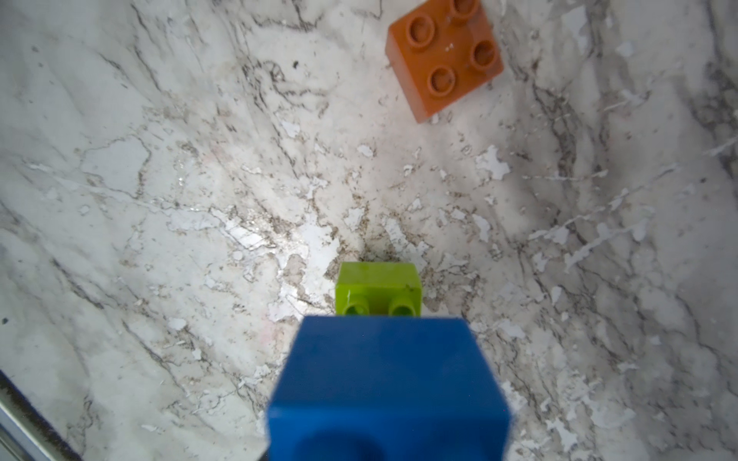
(1) Hey, which is nearer the camera, pixel <144, 96> or pixel <566, 280>?
Solution: Pixel <144, 96>.
(2) What is the distance between pixel <144, 96> and pixel <280, 128>, measured point to point? Measure in cm.
Solution: 5.8 cm.
(3) For this image, determine the depth of pixel <131, 19>. Measure in cm.
Solution: 10.4 cm.
